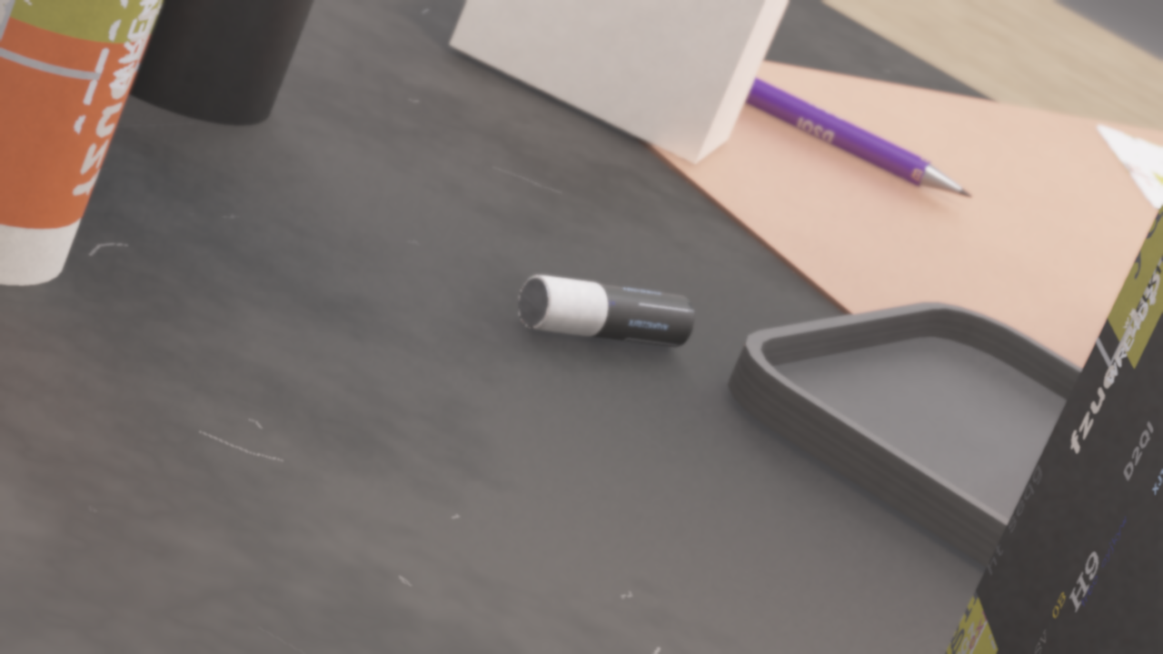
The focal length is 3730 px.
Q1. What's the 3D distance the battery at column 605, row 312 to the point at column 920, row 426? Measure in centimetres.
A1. 9.7

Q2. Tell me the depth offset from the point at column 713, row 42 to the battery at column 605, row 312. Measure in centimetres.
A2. -17.0

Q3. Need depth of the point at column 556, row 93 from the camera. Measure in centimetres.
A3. 117.8

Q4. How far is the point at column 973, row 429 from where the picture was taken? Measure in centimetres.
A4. 103.6

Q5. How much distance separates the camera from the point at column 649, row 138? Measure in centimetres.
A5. 117.3

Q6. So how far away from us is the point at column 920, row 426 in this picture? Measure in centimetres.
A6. 102.1

